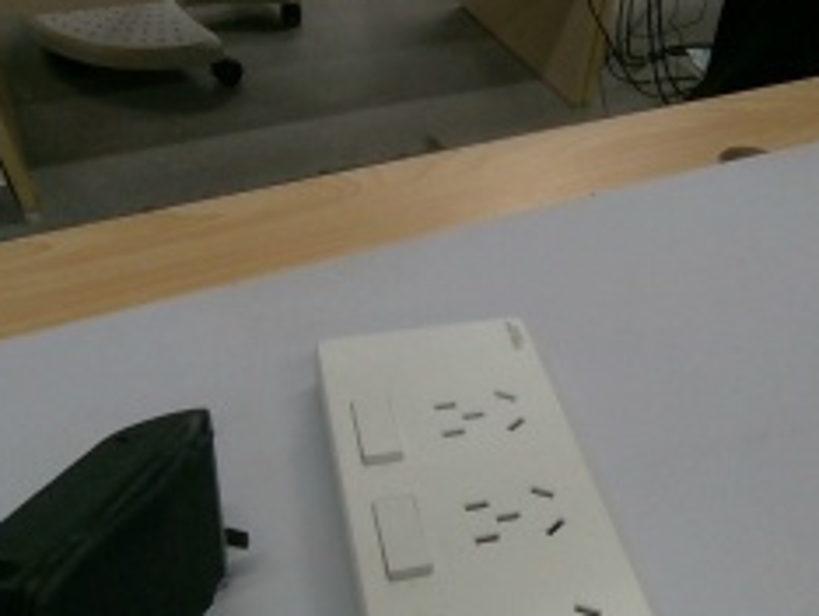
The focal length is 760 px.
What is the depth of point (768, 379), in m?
0.34
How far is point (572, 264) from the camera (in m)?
0.38
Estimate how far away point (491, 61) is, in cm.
185.1
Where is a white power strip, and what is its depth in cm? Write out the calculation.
Location: (498, 568)
Edge pixels: (366, 610), (623, 560)
Span in the image = sqrt((623 - 366)^2 + (610 - 560)^2) = 262 px
Physical span ≈ 8.3 cm
Distance = focal length * physical span / span in the image = 760 * 8.3 / 262 = 24.1 cm
